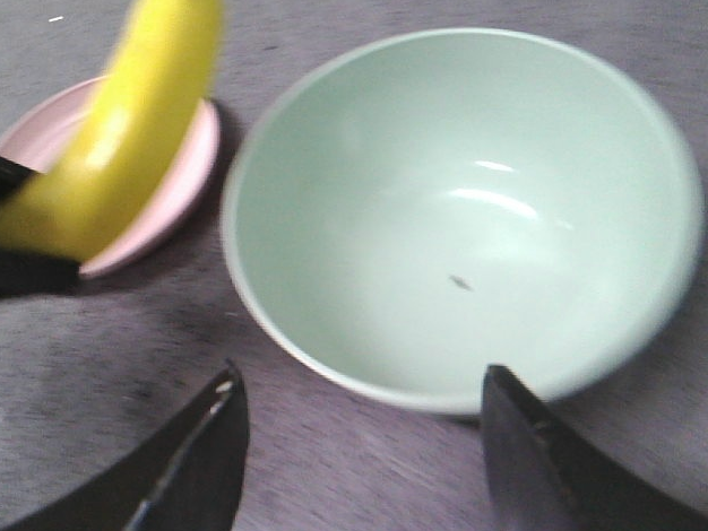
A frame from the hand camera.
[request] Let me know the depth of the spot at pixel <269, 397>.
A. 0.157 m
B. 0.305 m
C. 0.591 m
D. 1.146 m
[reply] B
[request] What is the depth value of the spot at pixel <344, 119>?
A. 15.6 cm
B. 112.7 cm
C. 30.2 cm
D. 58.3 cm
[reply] C
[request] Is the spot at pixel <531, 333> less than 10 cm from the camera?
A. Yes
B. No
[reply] B
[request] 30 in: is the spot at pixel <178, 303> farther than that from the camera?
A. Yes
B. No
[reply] B
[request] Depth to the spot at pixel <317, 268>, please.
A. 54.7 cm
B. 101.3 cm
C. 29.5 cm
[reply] C
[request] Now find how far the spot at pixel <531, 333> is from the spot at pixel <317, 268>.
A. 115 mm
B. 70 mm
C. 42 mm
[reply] A
